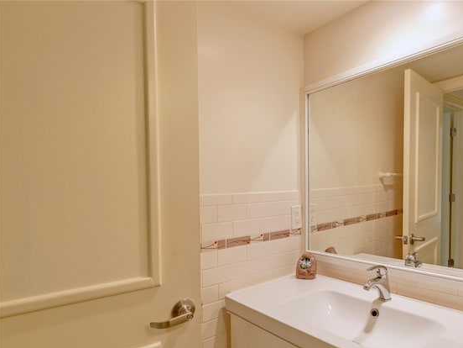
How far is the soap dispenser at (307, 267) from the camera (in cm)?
150.2
